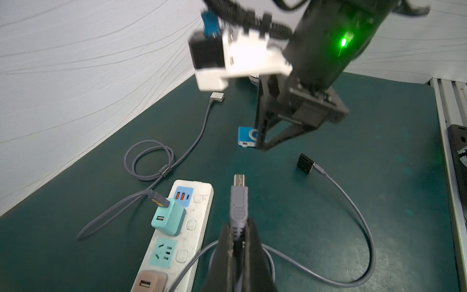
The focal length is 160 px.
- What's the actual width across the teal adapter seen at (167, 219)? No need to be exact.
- Around 4 centimetres across.
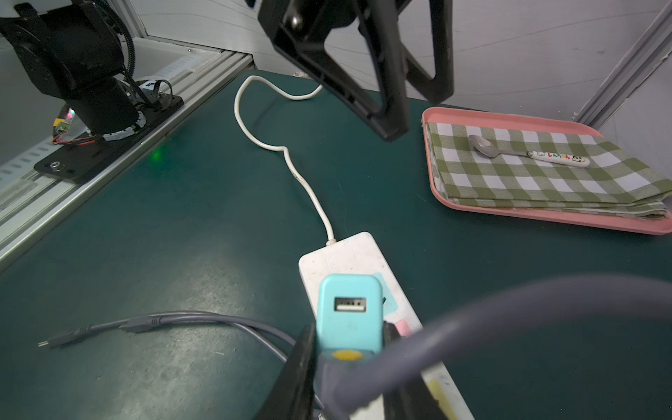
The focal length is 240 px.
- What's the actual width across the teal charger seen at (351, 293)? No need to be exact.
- Around 2 centimetres across.
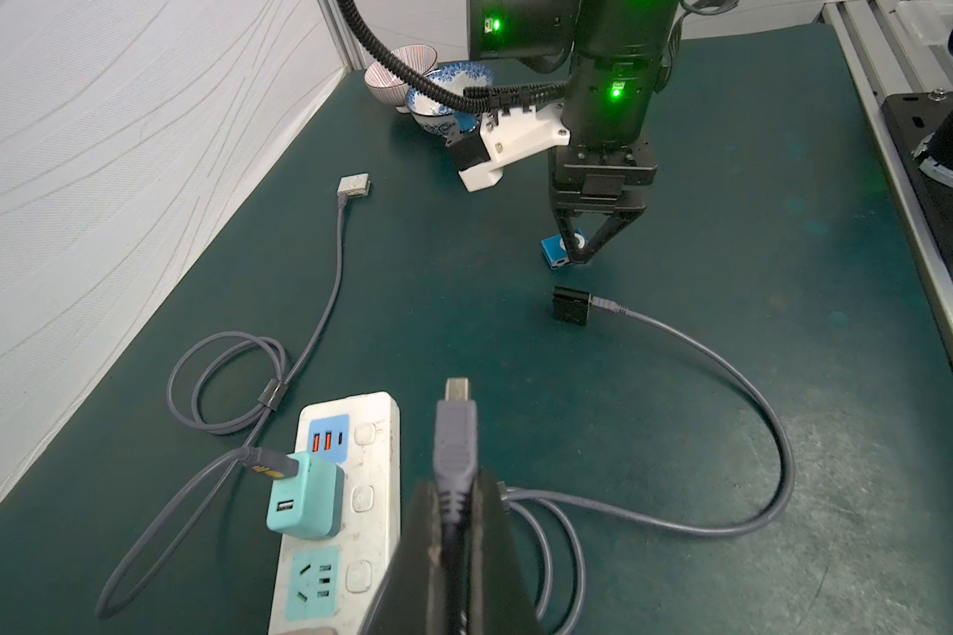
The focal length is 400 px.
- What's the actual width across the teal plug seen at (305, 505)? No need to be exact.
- Around 5 centimetres across.
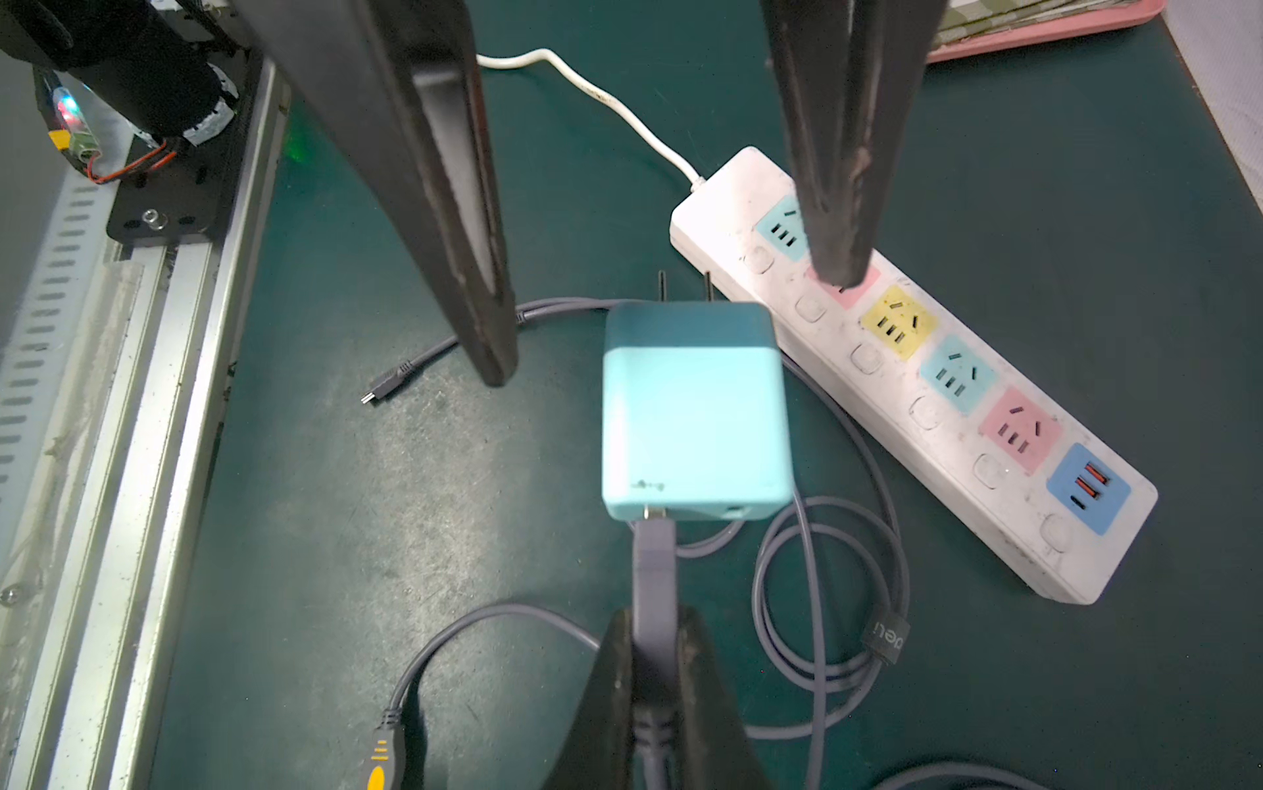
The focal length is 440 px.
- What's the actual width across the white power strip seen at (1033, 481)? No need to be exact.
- Around 8 centimetres across.
